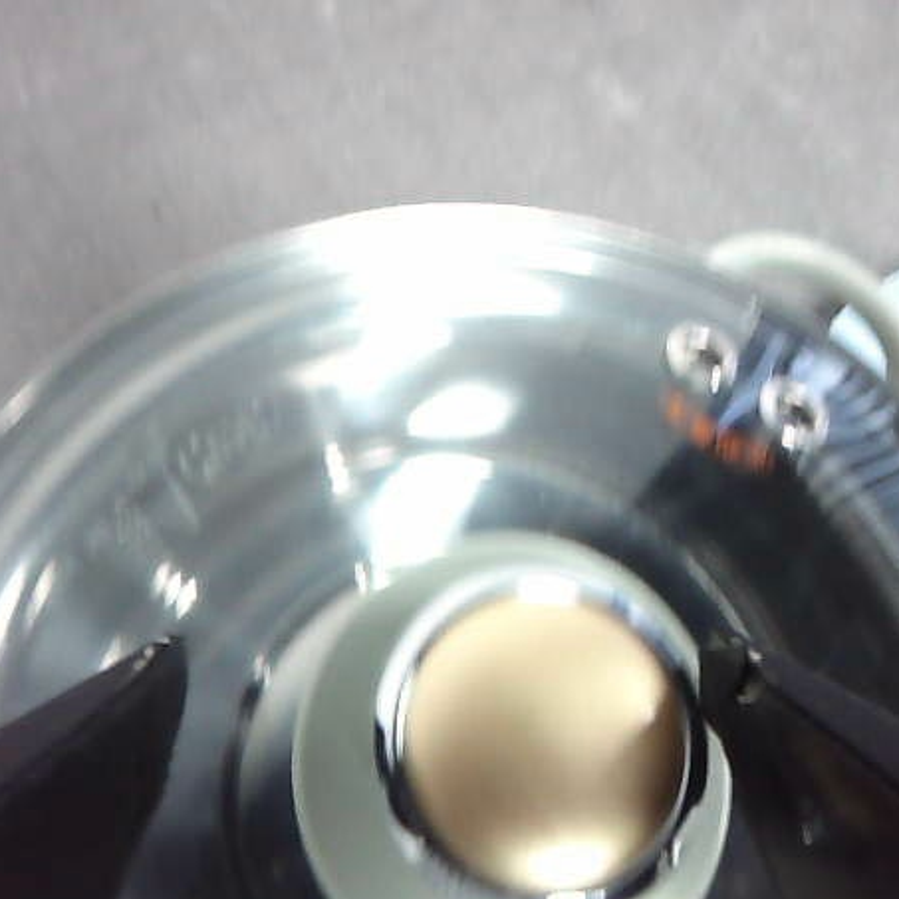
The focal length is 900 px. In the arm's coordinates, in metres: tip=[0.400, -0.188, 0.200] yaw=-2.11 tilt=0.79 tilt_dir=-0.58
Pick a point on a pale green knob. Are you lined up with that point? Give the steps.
Pale green knob: at (542, 745)
Going straight down, the gripper lands at: (447, 659)
Error right in the image: about 0.013 m
Error up in the image: about -0.013 m
Image right, in the arm's axes = (cos(yaw), sin(yaw)) = (cos(-2.11), sin(-2.11)) = (-0.513, -0.858)
Image up, in the arm's axes = (-sin(yaw), cos(yaw)) = (0.858, -0.513)
Move = error right * image right + error up * image up = 0.013 * (-0.513, -0.858) + (-0.013) * (0.858, -0.513) = (-0.018, -0.004) m
Goal = tip + move = (0.400, -0.188) + (-0.018, -0.004) = (0.382, -0.192) m
Length of the move = sqrt((-0.018)^2 + (-0.004)^2) = 0.018 m
Lined up (within 0.02 m)? 0.018 < 0.02, so yes
